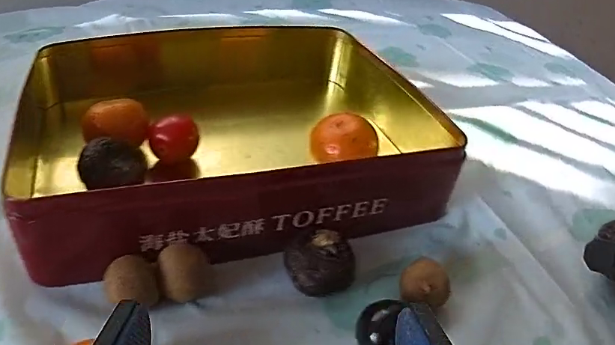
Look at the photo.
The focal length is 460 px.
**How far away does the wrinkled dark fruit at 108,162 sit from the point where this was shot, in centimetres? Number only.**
22.7

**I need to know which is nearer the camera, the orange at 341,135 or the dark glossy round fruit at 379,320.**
dark glossy round fruit

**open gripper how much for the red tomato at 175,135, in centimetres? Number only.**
2.9

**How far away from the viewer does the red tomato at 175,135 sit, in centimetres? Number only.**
26.0

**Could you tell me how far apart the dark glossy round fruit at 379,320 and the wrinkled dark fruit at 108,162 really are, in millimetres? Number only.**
152

